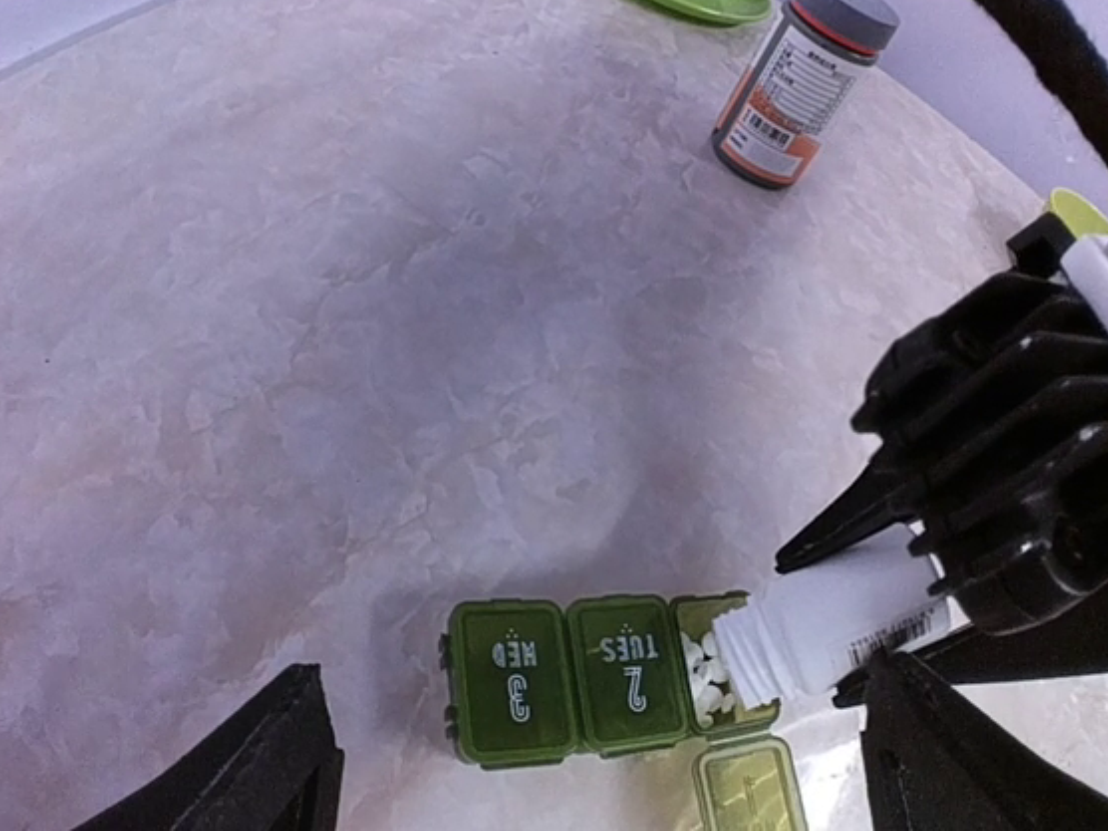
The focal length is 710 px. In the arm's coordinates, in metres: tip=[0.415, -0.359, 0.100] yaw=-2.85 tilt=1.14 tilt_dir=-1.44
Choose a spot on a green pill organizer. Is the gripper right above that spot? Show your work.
Green pill organizer: at (570, 676)
Going straight down, the gripper lands at: (509, 745)
Error right in the image ≈ 0.015 m
Error up in the image ≈ 0.018 m
Image right, in the arm's axes = (cos(yaw), sin(yaw)) = (cos(-2.85), sin(-2.85)) = (-0.958, -0.287)
Image up, in the arm's axes = (-sin(yaw), cos(yaw)) = (0.287, -0.958)
Move = error right × image right + error up × image up = 0.015 × (-0.958, -0.287) + 0.018 × (0.287, -0.958) = (-0.009, -0.022) m
Target = tip + move = (0.415, -0.359) + (-0.009, -0.022) = (0.406, -0.381) m
Length of the move = √((-0.009)² + (-0.022)²) = 0.024 m
Lined up (within 0.02 m)? 0.024 ≥ 0.02, so no
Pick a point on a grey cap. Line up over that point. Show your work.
Grey cap: at (845, 6)
Going straight down, the gripper lands at: (509, 745)
Error right in the image ≈ 0.113 m
Error up in the image ≈ 0.264 m
Image right, in the arm's axes = (cos(yaw), sin(yaw)) = (cos(-2.85), sin(-2.85)) = (-0.958, -0.287)
Image up, in the arm's axes = (-sin(yaw), cos(yaw)) = (0.287, -0.958)
Move = error right × image right + error up × image up = 0.113 × (-0.958, -0.287) + 0.264 × (0.287, -0.958) = (-0.032, -0.285) m
Target = tip + move = (0.415, -0.359) + (-0.032, -0.285) = (0.383, -0.644) m
Length of the move = √((-0.032)² + (-0.285)²) = 0.287 m
Already lined up (within 0.02 m)? 0.287 ≥ 0.02, so no
